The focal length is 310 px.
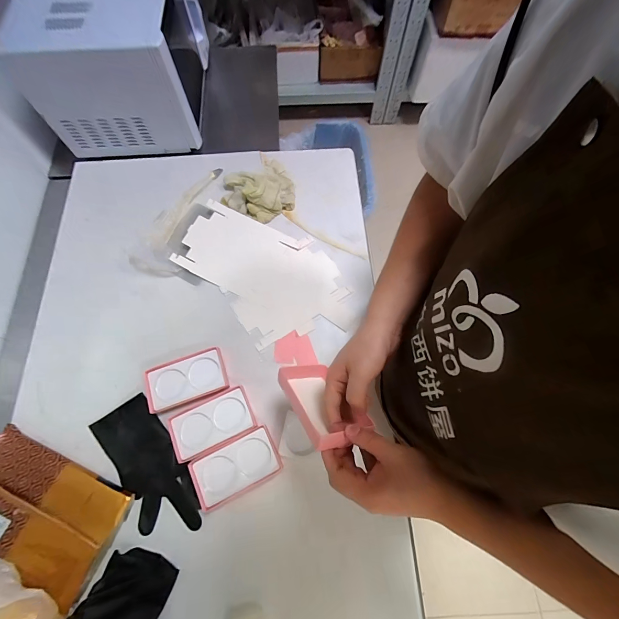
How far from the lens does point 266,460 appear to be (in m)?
0.541

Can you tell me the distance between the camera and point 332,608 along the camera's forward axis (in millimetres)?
506

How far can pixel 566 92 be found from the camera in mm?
200

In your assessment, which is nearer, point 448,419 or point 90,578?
point 448,419

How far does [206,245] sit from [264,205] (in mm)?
163

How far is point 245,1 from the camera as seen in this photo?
1.222 metres

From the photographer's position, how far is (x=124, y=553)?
50.3cm

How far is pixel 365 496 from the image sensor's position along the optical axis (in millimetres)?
325

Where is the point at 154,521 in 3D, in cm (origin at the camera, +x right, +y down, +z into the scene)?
(-26.3, 36.1, 52.5)

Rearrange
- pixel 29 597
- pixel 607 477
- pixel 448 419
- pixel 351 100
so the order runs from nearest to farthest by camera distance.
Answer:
1. pixel 607 477
2. pixel 448 419
3. pixel 29 597
4. pixel 351 100

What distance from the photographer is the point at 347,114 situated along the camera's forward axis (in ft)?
5.713

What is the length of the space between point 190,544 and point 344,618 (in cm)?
27.9

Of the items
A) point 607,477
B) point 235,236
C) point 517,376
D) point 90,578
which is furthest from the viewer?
point 235,236

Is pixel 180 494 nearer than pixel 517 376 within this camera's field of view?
No

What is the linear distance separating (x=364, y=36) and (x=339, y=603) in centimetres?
205.5

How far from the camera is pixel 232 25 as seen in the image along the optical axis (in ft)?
4.400

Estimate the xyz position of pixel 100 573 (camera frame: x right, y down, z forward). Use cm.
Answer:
(-33.3, 42.0, 49.1)

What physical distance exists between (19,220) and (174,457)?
77.9cm

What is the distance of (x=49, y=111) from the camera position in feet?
2.261

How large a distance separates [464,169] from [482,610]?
5.151 feet

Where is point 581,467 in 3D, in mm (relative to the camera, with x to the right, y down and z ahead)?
(165, 96, 187)

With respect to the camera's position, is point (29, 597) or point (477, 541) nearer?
point (477, 541)

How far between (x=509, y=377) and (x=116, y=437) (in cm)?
63.3
